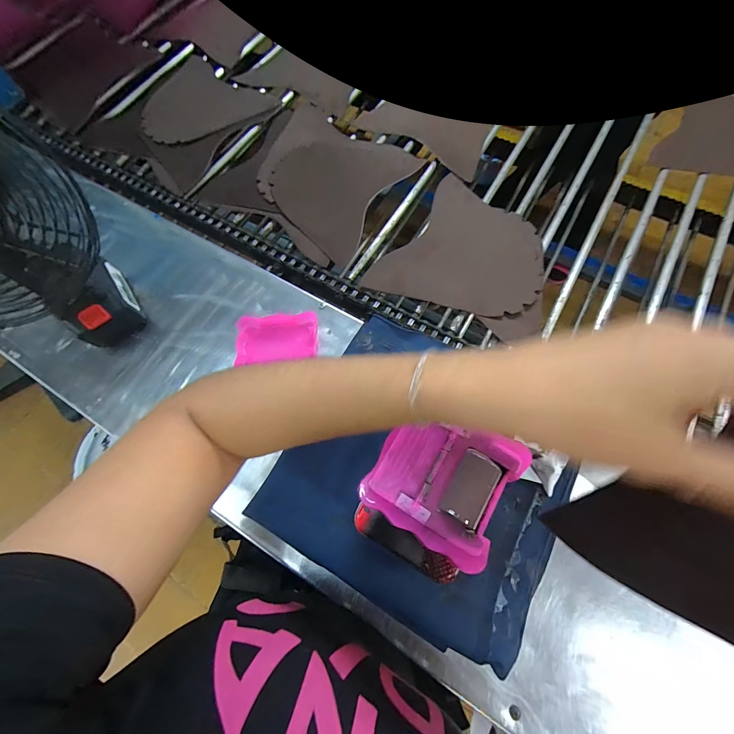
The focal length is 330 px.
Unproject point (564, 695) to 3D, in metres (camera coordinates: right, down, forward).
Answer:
(0.190, 0.315, 0.316)

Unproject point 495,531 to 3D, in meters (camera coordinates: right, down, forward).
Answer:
(0.141, 0.181, 0.361)

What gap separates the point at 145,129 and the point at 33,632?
79.9 cm

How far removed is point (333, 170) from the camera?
578 millimetres

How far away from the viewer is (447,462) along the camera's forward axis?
0.868 ft

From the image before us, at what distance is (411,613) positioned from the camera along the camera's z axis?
336mm

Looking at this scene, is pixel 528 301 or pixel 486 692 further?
pixel 528 301

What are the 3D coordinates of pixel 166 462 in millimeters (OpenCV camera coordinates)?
(-120, 57, 198)

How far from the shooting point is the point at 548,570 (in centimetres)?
34.8

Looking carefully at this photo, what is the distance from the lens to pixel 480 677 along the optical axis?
32.3 cm

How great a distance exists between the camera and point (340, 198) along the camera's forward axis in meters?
0.554

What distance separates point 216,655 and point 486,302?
46.6 centimetres

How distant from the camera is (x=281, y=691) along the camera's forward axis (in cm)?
17.0

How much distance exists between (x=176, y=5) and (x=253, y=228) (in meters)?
0.691

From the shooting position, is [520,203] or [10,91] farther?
[10,91]

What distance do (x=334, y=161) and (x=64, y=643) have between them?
0.660 meters

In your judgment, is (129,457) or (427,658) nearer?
(129,457)

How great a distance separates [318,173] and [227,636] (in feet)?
2.047

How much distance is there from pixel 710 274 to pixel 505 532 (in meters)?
0.489

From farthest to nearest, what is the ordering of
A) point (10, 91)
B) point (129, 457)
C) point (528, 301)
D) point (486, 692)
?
1. point (10, 91)
2. point (528, 301)
3. point (486, 692)
4. point (129, 457)

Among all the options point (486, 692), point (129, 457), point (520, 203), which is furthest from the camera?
point (520, 203)

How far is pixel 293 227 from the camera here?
535 mm

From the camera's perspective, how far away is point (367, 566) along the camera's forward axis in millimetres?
353
